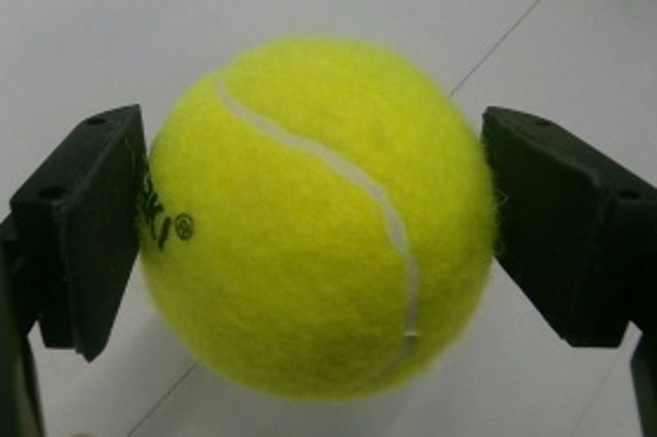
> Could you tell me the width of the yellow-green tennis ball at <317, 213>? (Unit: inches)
2.6 in
